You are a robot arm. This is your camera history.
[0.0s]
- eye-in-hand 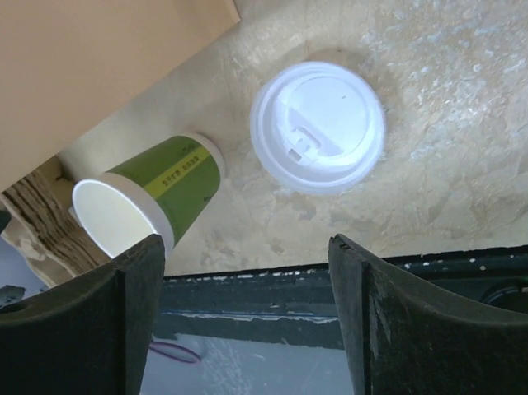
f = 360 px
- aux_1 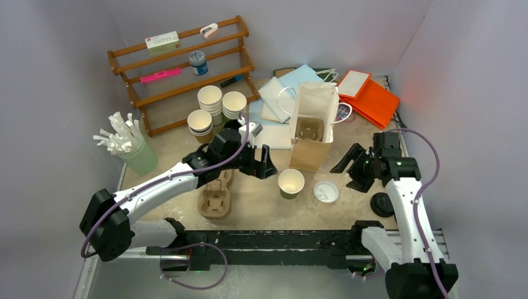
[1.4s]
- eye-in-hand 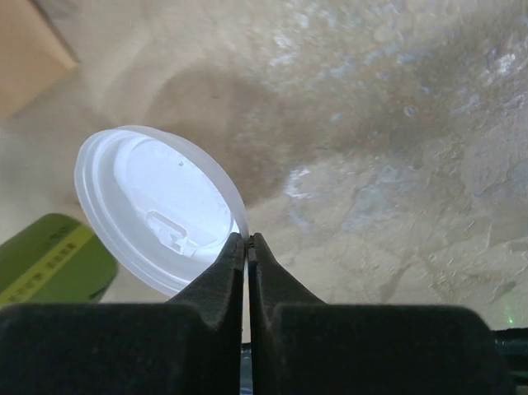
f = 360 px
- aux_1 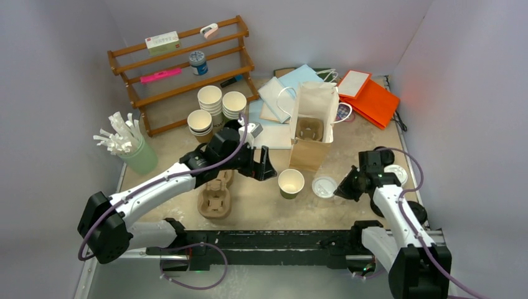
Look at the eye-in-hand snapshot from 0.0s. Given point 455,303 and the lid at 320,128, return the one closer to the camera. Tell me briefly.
point 455,303
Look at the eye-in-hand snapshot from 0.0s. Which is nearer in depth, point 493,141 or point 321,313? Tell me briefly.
point 493,141
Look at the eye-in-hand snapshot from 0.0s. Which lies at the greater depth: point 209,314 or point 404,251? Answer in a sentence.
Point 209,314, it's more distant.
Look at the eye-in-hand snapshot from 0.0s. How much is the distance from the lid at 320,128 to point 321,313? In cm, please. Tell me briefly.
Close to 21.3 centimetres.
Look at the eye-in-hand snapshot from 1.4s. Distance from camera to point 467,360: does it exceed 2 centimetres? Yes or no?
yes
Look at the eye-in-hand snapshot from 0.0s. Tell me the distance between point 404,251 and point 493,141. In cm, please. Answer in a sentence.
I'd say 11.1 centimetres.
